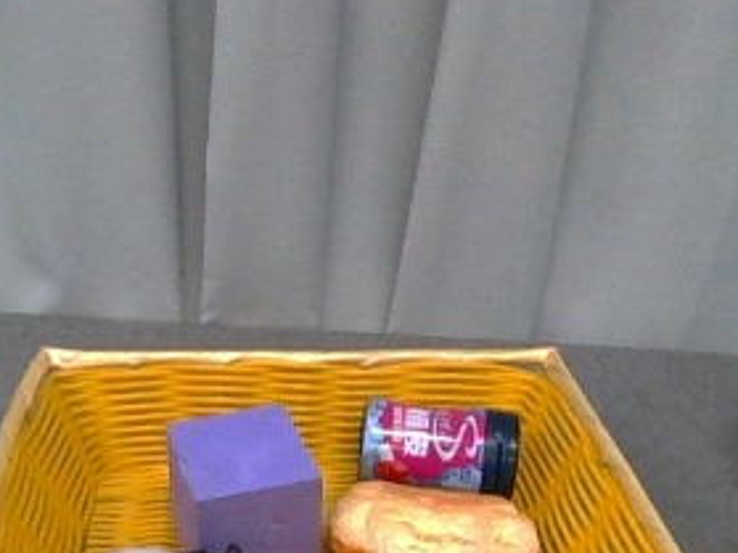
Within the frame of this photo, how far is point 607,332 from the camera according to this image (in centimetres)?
73.0

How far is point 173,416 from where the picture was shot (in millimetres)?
550

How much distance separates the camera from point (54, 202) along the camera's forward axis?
0.664 meters

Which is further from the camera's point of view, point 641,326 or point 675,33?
point 641,326

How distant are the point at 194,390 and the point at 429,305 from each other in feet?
0.678

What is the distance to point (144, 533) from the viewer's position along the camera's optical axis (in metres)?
0.500

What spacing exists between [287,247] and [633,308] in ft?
0.773

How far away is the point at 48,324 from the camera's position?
68.7 cm

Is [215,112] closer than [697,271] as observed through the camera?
Yes

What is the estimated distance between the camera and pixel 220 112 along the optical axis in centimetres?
62.8

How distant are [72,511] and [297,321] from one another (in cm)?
25.3

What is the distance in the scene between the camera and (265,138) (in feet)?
2.103

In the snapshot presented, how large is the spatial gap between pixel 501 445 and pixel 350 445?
9.0 cm

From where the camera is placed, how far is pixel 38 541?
17.60 inches

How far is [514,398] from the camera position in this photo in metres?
0.576

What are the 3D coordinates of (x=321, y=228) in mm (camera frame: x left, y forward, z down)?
(31, 681, -29)

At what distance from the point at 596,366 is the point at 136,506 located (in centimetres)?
32.8

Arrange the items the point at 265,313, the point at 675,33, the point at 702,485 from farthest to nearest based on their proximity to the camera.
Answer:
the point at 265,313
the point at 675,33
the point at 702,485

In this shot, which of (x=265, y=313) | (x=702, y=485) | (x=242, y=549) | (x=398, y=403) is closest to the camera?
(x=242, y=549)

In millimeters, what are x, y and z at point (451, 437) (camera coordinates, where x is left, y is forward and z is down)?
(-40, 520, 80)

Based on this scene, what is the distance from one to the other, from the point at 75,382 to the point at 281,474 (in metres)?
0.145

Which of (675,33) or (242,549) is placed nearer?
(242,549)

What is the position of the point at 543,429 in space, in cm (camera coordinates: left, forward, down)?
(-9.0, 55.0, 8.0)
